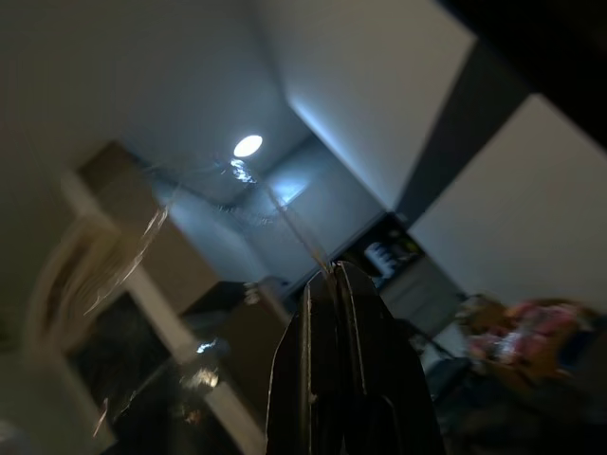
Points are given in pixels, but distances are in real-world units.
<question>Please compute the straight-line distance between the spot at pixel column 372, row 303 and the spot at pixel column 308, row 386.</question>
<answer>About 24 millimeters.</answer>
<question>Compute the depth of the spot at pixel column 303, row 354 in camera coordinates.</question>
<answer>78 millimeters, roughly.</answer>
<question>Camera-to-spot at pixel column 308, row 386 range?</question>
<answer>I'd say 71 millimeters.</answer>
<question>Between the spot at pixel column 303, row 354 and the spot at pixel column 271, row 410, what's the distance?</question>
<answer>Looks like 12 millimeters.</answer>
